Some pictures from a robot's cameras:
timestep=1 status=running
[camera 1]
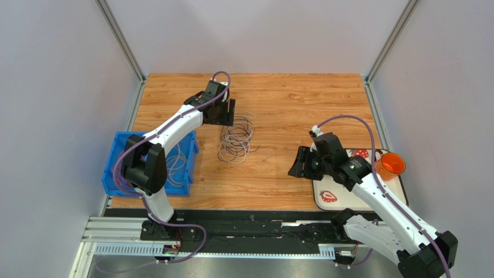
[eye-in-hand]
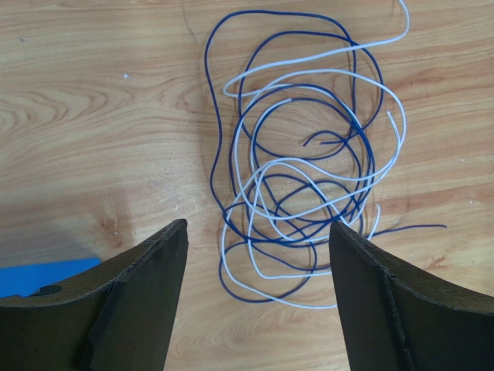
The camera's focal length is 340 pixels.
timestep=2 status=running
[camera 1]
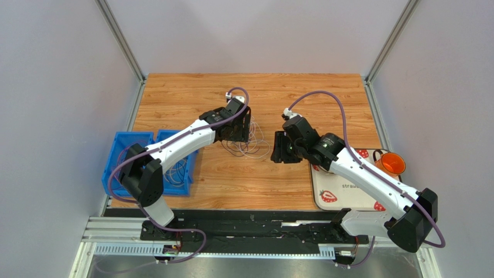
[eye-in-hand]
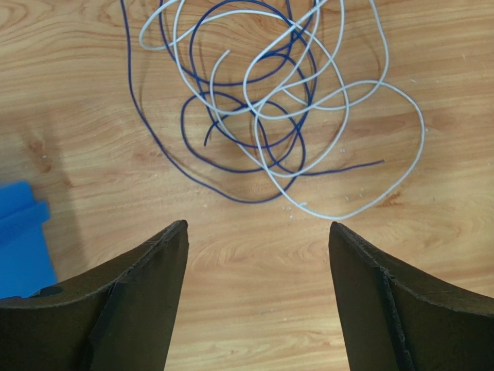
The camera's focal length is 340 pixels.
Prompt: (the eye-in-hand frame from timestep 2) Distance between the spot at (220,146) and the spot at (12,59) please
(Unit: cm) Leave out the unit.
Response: 16.2

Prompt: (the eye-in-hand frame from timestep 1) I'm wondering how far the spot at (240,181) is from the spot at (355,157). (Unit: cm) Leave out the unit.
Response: 9.3

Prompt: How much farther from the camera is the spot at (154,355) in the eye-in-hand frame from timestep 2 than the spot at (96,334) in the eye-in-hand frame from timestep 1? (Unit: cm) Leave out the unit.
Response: 3.6

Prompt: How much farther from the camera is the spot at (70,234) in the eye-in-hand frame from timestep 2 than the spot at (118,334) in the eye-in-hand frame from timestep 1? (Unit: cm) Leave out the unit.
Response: 20.0

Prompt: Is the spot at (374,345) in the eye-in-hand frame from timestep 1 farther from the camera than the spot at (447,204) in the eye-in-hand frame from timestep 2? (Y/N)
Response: N.

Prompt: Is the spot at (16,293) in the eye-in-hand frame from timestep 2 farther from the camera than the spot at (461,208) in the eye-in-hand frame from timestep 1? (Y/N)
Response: N.

